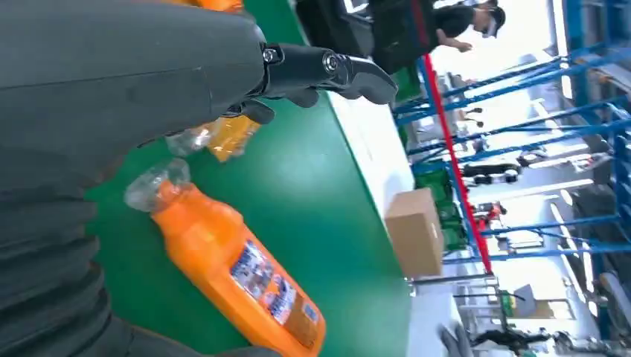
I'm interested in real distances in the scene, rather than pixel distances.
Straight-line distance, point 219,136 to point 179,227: 5.2 inches.
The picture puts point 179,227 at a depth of 11.6 inches.
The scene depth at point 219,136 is 15.2 inches.
